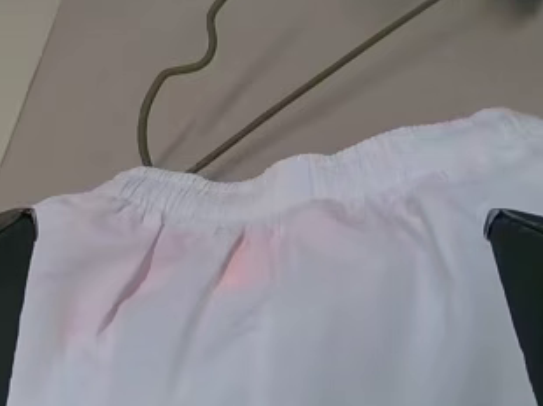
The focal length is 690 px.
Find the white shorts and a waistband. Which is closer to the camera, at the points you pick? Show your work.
White shorts: at (272, 375), depth ~ 26.2 cm
Waistband: at (384, 165), depth ~ 30.9 cm
Depths: 26.2 < 30.9
Closer: white shorts
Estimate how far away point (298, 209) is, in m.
0.313
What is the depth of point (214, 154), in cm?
37.7
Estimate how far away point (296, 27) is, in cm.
43.6
